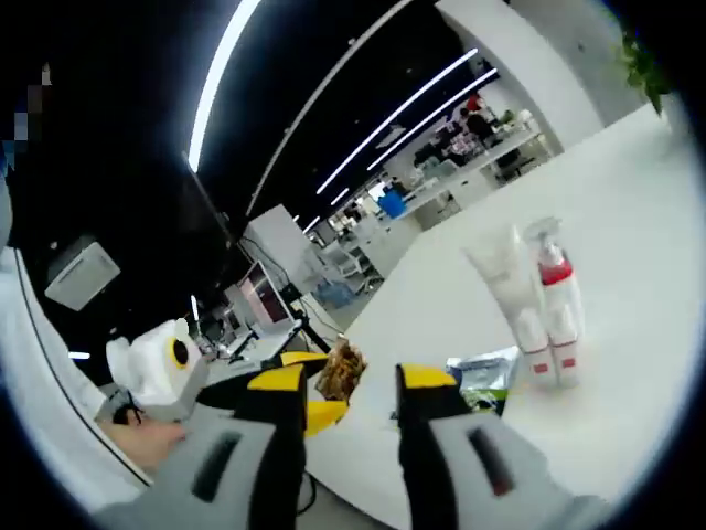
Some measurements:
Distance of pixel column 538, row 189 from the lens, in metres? That's 0.567 metres.
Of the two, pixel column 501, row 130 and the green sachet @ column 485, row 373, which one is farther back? It would be pixel column 501, row 130.
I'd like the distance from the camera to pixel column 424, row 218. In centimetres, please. That's 328.7 centimetres.
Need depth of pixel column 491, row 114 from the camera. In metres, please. I'd say 3.869 metres.
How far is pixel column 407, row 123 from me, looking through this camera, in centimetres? About 501.7 centimetres.
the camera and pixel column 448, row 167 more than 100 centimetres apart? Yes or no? yes
